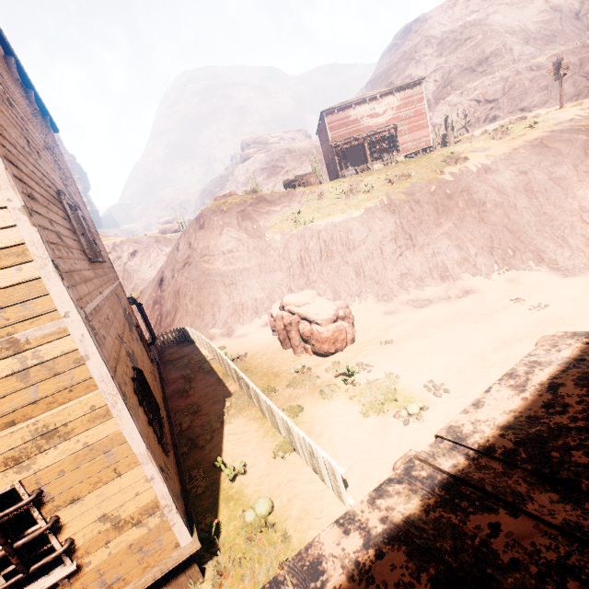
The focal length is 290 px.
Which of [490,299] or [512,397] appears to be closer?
[512,397]

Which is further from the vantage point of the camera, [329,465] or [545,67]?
[545,67]

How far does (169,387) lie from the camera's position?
507 inches

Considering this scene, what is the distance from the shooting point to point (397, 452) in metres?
6.43

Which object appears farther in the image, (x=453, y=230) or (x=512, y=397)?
(x=453, y=230)

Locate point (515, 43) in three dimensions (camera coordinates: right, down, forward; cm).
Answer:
(3283, -3720, 4369)

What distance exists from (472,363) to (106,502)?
8.99 metres

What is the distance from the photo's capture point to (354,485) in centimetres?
603

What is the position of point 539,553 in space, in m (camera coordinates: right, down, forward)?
(0.99, 1.04, 1.18)

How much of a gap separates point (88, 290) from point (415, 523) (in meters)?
5.79

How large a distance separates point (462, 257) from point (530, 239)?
298 centimetres

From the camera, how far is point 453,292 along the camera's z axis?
13773mm

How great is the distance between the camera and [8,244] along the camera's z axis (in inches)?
136

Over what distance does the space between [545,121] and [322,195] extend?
14552 mm

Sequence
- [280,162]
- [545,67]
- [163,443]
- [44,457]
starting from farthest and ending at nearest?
[280,162], [545,67], [163,443], [44,457]

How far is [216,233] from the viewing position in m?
21.4

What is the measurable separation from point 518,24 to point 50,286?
233 ft

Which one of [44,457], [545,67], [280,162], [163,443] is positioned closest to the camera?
[44,457]

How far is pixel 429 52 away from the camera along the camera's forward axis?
175ft

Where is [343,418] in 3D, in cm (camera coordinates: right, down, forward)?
(132, 332, 790)

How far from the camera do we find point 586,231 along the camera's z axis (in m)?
13.3

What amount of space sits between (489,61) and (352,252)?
51879 mm

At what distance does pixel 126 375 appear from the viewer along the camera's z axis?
5.30m
